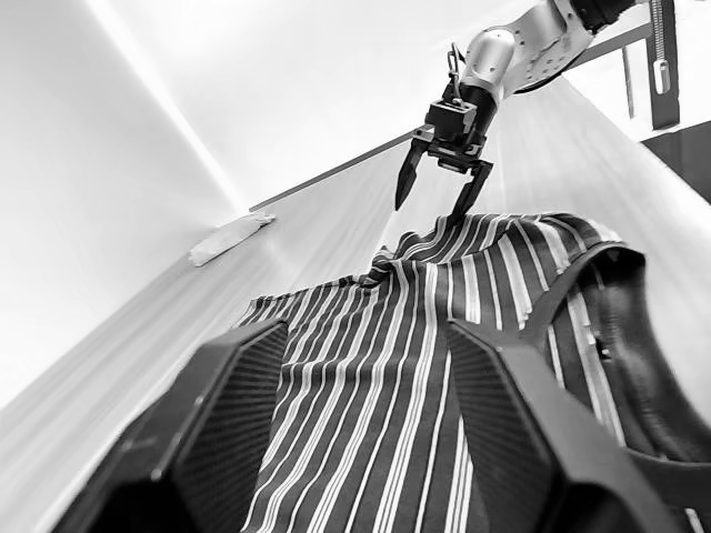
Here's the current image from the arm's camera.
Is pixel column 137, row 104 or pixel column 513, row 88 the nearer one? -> Pixel column 513, row 88
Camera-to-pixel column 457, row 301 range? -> 27.6 centimeters
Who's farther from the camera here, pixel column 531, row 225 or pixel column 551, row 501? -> Pixel column 531, row 225
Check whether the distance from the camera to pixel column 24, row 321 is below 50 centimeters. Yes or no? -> No
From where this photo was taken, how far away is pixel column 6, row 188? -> 61.6 centimeters
